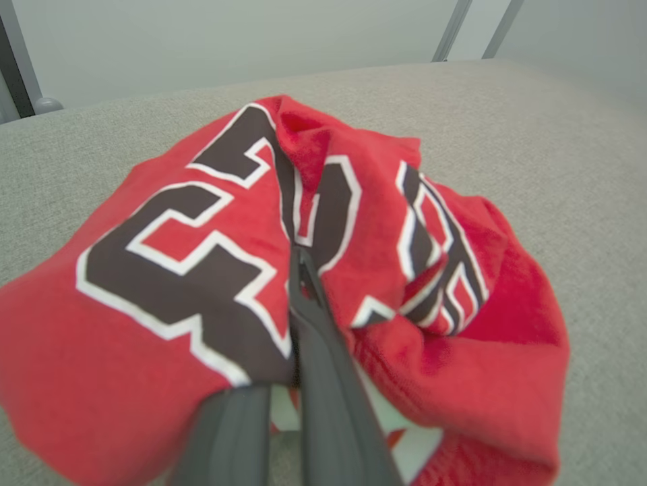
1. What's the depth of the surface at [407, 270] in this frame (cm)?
Roughly 8.3cm from the viewpoint.
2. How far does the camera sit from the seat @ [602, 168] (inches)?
I'd say 13.0in.
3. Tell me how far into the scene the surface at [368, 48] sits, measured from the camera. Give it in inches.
Somewhere near 32.5in.
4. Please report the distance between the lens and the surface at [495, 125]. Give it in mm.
Maybe 347mm.
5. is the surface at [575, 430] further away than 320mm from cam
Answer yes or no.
no
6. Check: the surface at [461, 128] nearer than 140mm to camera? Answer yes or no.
no
